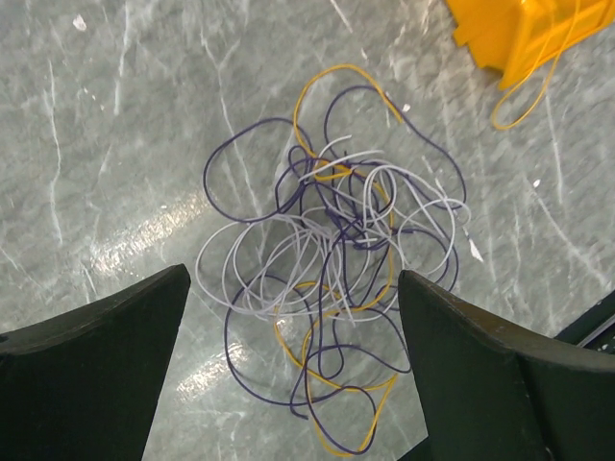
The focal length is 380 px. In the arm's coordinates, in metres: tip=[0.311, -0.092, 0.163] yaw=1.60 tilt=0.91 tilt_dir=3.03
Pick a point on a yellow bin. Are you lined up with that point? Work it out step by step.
Yellow bin: at (504, 33)
Spot straight below the gripper: (266, 257)
Offset right in the image ≈ 0.172 m
Offset up in the image ≈ 0.171 m
Image right, in the arm's axes = (cos(yaw), sin(yaw)) = (cos(1.60), sin(1.60)) = (-0.029, 1.000)
Image up, in the arm's axes = (-sin(yaw), cos(yaw)) = (-1.000, -0.029)
Move = offset right × image right + offset up × image up = 0.172 × (-0.029, 1.000) + 0.171 × (-1.000, -0.029) = (-0.176, 0.167) m
New position = tip + move = (0.311, -0.092) + (-0.176, 0.167) = (0.135, 0.075) m
Distance to move = √((-0.176)² + 0.167²) = 0.243 m
Lined up (within 0.02 m)? 0.243 ≥ 0.02, so no
